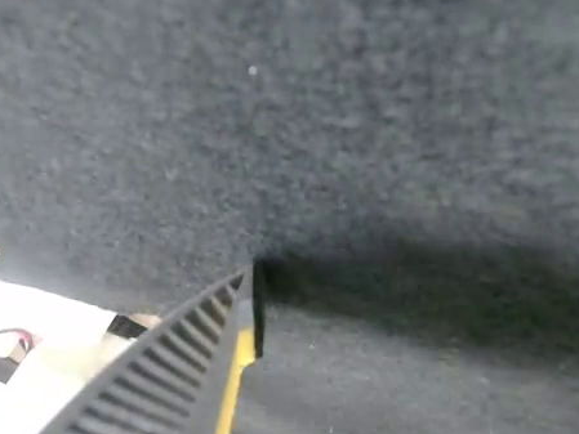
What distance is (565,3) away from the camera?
2.00 inches

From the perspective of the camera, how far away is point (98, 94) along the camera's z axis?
9.6 cm

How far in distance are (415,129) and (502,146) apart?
1.0 cm

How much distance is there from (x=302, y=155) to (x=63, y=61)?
0.041 m

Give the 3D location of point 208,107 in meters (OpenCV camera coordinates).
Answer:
(-0.012, -0.016, 0.086)

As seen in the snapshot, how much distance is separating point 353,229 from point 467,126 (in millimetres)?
35

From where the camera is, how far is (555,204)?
0.073 meters

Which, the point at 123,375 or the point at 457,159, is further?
the point at 123,375

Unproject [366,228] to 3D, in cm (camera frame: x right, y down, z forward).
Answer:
(1.3, 0.2, 9.6)

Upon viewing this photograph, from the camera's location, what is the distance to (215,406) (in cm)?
9.2

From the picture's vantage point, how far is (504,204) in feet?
0.251

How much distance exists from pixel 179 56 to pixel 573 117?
49mm

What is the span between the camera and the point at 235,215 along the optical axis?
0.111 meters

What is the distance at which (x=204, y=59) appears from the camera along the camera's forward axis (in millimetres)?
78

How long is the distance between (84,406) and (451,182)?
6.2 centimetres

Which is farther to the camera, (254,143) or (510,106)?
(254,143)

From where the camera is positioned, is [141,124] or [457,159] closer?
[457,159]

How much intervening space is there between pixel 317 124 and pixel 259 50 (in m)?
0.013

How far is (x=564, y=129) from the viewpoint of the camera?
62 mm

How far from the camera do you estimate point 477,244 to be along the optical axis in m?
0.087

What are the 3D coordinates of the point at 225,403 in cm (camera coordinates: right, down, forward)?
(-1.0, 2.9, 9.4)
